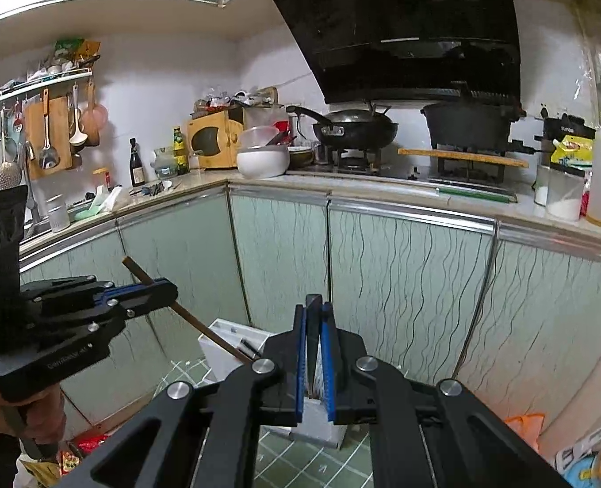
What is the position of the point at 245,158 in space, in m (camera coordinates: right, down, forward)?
(-0.187, -0.286, 0.872)

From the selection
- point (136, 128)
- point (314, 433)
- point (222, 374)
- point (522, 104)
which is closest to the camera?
point (314, 433)

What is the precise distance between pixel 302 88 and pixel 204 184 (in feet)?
2.623

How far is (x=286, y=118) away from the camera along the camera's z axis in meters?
1.314

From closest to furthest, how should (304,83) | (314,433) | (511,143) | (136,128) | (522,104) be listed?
(314,433), (511,143), (522,104), (136,128), (304,83)

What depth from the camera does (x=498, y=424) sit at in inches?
1.77

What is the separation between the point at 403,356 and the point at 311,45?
4.030 feet

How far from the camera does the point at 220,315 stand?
109.4 centimetres

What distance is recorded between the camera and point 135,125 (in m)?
1.095

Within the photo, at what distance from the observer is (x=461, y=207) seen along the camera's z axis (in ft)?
1.672

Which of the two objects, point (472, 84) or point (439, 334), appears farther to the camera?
point (472, 84)

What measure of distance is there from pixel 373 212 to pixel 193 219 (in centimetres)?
61.9

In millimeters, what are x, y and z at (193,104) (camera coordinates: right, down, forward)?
(-614, -790, 1317)

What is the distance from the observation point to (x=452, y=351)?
0.621 meters

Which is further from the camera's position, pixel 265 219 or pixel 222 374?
pixel 265 219

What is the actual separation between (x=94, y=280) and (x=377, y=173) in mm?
774

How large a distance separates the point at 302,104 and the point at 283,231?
831 millimetres

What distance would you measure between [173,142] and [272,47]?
2.610 feet

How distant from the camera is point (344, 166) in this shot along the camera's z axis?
94.3 centimetres

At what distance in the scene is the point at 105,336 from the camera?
11.2cm

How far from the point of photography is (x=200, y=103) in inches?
47.40

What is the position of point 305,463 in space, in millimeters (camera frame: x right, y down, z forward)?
(4, 355, 333)
